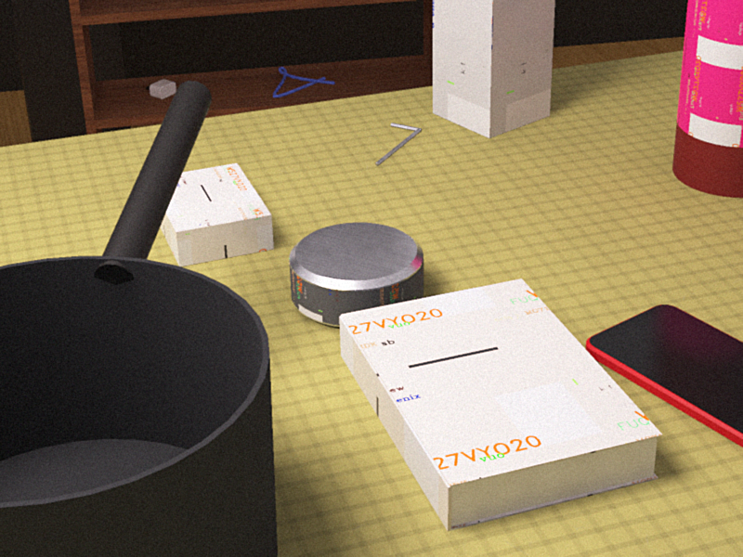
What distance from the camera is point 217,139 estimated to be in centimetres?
110.1

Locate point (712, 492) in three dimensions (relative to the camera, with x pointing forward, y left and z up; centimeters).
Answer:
(70.0, -17.5, -11.0)

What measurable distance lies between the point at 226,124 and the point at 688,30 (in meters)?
0.38

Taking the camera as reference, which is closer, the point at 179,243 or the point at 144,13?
the point at 179,243

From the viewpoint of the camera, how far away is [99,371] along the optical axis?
0.72m

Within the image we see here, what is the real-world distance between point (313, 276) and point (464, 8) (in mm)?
326

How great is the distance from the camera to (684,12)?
365.9 centimetres

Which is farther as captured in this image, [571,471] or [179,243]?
[179,243]

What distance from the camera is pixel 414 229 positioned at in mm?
958

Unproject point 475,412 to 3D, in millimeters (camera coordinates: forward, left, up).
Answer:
(716, -54, -70)

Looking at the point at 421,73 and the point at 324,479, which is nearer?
the point at 324,479

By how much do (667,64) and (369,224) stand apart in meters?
0.45

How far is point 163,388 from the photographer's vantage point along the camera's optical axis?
72.1 cm

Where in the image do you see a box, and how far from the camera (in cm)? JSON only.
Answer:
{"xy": [216, 217], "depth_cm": 91.9}

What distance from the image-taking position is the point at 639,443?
2.285ft

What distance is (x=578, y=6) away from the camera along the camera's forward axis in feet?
11.81

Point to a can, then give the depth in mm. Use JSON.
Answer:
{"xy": [354, 270], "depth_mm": 838}

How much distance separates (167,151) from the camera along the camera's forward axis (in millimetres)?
764

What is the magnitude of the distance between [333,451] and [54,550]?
227 mm
